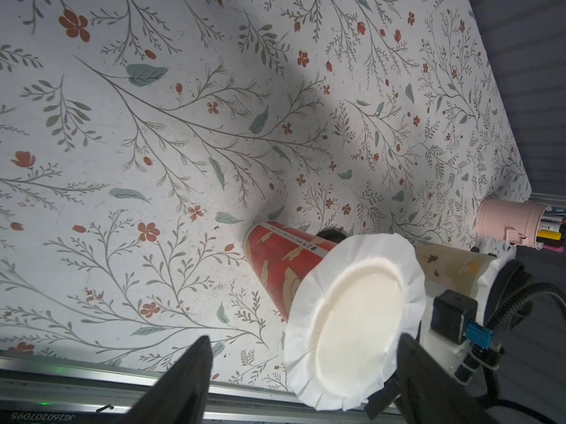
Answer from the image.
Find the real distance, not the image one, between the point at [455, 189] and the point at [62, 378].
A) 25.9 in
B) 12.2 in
A) 25.9 in
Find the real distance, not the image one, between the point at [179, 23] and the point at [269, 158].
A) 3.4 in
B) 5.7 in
B) 5.7 in
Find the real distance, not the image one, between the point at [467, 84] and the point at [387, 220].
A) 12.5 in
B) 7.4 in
A) 12.5 in
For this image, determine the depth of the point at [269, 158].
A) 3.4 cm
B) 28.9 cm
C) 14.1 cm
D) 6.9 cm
B) 28.9 cm
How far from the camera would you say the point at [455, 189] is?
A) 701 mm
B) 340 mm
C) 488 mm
C) 488 mm
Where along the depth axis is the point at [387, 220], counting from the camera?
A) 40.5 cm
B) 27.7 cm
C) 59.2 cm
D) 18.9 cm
A) 40.5 cm
